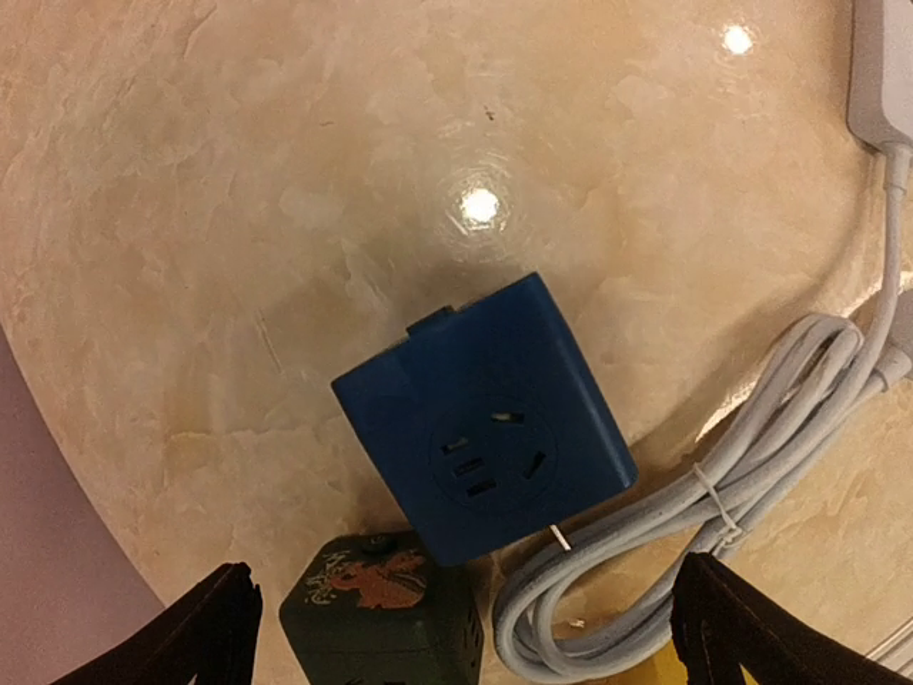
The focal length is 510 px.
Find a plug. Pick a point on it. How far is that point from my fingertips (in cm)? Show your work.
Where the fingertips would meet: at (464, 592), depth: about 9.4 cm
Plug: at (482, 421), depth: about 11.8 cm
Forward = object depth - fingertip depth = 11.8 - 9.4 = 2.4 cm
Right of the fingertips: about 0.5 cm
Down from the fingertips: about -3.2 cm
Total distance = sqrt(forward^2 + right^2 + down^2) = sqrt(2.4^2 + 0.5^2 + (-3.2)^2) = 4.0 cm
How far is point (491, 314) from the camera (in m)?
0.115
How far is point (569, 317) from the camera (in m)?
0.170
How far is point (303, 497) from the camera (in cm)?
19.3
